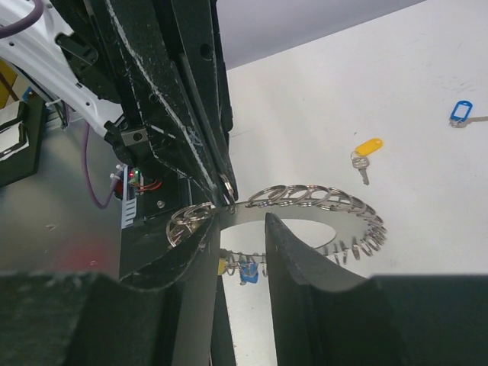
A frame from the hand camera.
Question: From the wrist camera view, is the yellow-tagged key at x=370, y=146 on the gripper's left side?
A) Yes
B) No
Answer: B)

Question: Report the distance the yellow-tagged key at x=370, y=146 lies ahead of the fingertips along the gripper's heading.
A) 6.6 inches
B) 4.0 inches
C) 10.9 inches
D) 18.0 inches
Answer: C)

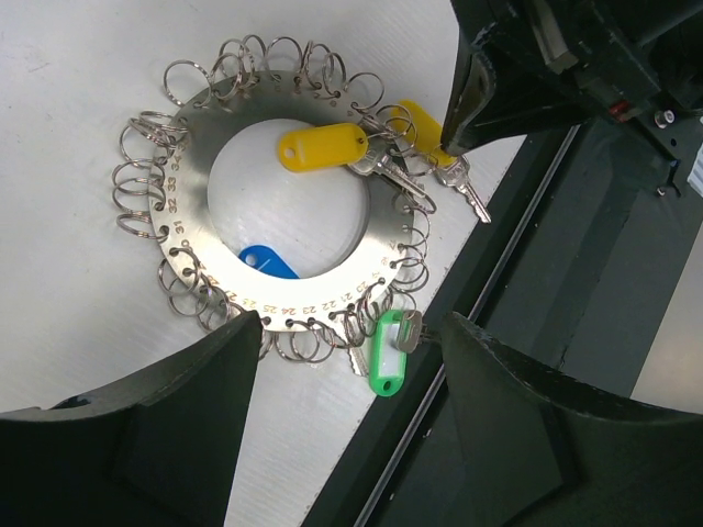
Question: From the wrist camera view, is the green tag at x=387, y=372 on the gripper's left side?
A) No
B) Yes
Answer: A)

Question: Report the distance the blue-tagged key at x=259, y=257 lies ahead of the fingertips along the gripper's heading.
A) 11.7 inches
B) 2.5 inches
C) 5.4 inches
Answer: B)

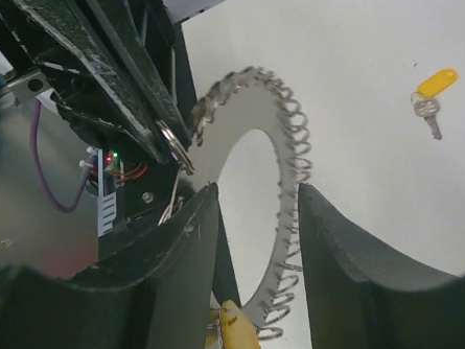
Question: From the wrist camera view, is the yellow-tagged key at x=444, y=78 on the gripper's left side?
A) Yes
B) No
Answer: B)

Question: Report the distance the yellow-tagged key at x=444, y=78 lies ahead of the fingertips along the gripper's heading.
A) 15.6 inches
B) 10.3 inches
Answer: B)

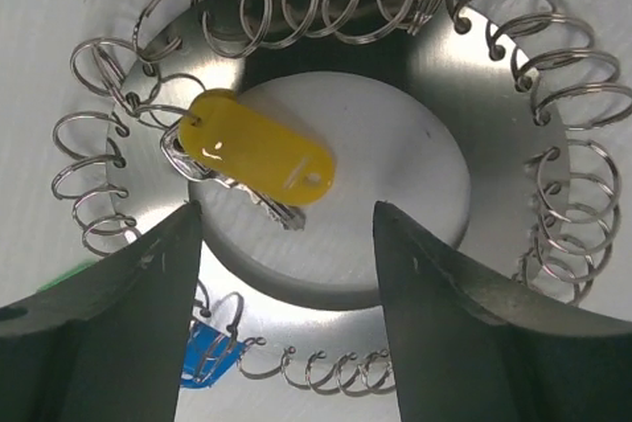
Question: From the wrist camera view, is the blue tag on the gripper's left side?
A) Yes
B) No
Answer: A)

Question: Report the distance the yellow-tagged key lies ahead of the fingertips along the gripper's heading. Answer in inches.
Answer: 0.7 inches.

